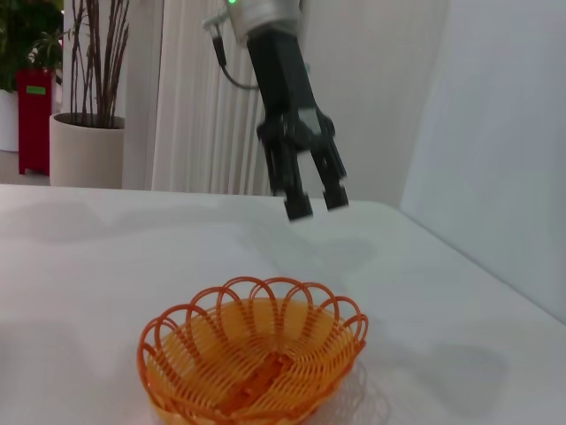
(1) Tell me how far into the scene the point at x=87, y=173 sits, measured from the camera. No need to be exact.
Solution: 197cm
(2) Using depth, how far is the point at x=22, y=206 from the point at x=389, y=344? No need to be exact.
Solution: 44cm
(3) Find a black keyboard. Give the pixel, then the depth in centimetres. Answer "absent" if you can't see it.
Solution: absent
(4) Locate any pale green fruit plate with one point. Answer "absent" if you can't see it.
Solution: absent
